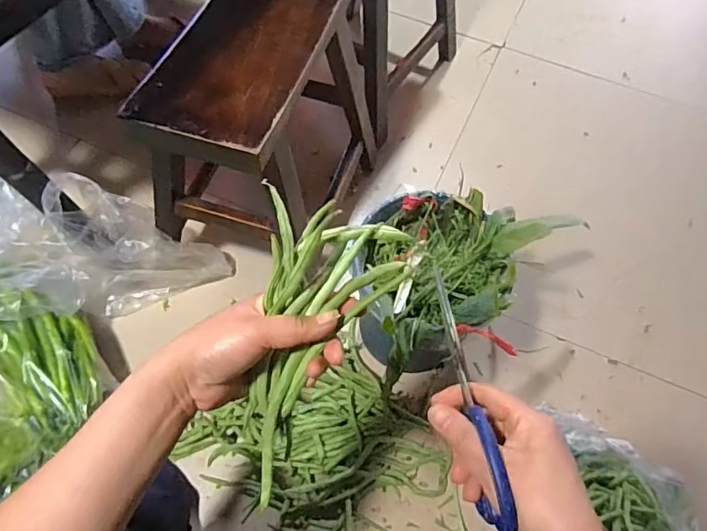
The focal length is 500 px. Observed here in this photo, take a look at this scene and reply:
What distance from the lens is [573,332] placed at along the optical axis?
935 mm

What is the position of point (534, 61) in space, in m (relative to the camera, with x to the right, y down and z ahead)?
(0.467, -0.527, 1.277)

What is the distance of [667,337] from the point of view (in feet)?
3.055

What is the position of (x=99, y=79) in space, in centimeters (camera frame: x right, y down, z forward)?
(-57.7, -42.3, 113.4)

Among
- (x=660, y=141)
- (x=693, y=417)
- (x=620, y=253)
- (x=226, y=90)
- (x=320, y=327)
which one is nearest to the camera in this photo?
(x=320, y=327)

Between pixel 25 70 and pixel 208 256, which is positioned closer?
pixel 208 256

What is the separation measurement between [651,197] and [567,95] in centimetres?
32.5

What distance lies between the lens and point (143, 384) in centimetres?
34.0

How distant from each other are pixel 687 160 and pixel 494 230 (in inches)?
26.72

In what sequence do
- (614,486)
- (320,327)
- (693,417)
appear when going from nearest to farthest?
(320,327) < (614,486) < (693,417)

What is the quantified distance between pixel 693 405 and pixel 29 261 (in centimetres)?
118.3

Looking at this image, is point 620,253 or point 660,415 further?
point 620,253

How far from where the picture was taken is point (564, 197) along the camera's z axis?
1.098m

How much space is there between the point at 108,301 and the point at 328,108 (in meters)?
0.611

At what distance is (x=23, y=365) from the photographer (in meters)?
0.783

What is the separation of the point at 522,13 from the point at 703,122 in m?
0.542

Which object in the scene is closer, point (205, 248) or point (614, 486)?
point (614, 486)

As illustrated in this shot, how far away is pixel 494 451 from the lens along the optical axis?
0.319m

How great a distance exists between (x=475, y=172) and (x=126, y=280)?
2.480ft

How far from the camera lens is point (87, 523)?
31.2 centimetres

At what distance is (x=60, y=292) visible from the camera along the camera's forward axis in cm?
88.3

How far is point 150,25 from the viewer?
1217mm

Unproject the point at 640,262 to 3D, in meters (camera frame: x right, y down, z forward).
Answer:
(0.589, -0.007, 1.021)
